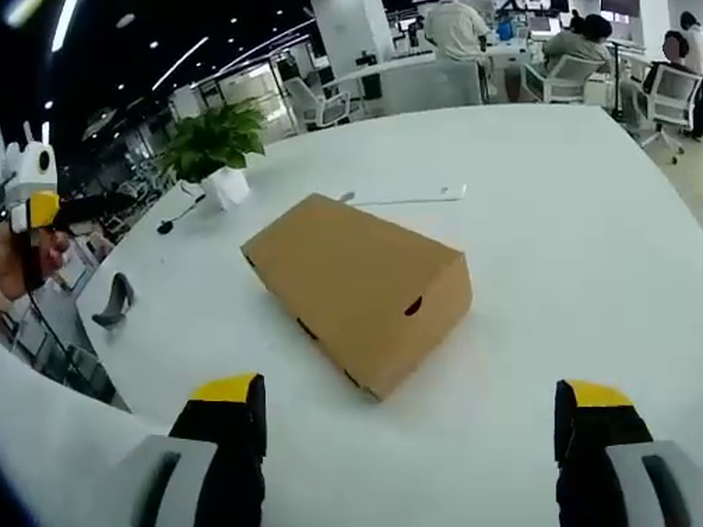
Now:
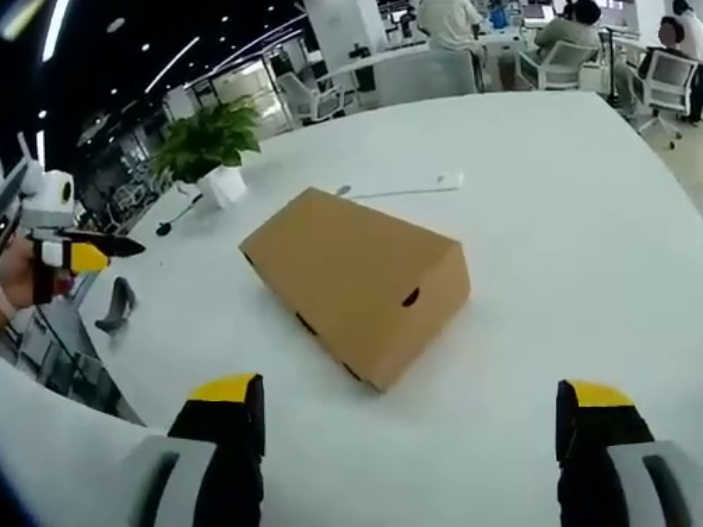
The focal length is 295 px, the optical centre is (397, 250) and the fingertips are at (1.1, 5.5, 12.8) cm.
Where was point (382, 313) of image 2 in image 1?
[384, 321]
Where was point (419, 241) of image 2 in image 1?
[423, 250]
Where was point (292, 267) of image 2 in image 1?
[295, 273]
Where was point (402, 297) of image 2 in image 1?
[405, 306]
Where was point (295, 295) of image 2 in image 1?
[297, 300]
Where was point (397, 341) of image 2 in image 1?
[398, 349]
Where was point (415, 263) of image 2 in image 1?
[418, 272]
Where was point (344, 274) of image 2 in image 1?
[347, 281]
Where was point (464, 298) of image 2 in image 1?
[466, 308]
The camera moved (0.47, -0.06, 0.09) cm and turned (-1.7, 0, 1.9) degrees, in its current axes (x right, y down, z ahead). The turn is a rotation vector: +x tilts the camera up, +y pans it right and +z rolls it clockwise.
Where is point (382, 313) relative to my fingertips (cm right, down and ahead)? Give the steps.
Same point in image 1: (384, 321)
Lens distortion: small
Corrected for the turn = (384, 321) rotated by (1.7, 0, -1.9) degrees = (386, 312)
Disparity in x = 386 - 382 = 4 px, too small to triangulate
Estimated depth ≈ 24.5 cm
Right of the camera = (x - centre x) × depth / focal length = (382 - 397) × 24.5 / 295 = -1.2 cm
Down from the camera = (y - centre y) × depth / focal length = (313 - 250) × 24.5 / 295 = 5.2 cm
From the fingertips = (right, down, depth) - fingertips = (-1.2, 5.2, 24.5) - (1.1, 5.5, 12.8) = (-2.3, -0.3, 11.7) cm
Between the fingers? no
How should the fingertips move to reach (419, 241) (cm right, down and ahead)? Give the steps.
Same point in image 1: (423, 250)
Lens distortion: small
Corrected for the turn = (423, 250) rotated by (1.7, 0, -1.9) degrees = (423, 240)
Disparity in x = 423 - 419 = 4 px, too small to triangulate
Estimated depth ≈ 29.7 cm
Right of the camera = (x - centre x) × depth / focal length = (419 - 397) × 29.7 / 295 = 2.2 cm
Down from the camera = (y - centre y) × depth / focal length = (241 - 250) × 29.7 / 295 = -0.9 cm
From the fingertips = (right, down, depth) - fingertips = (2.2, -0.9, 29.7) - (1.1, 5.5, 12.8) = (1.1, -6.4, 16.9) cm
Between the fingers? no
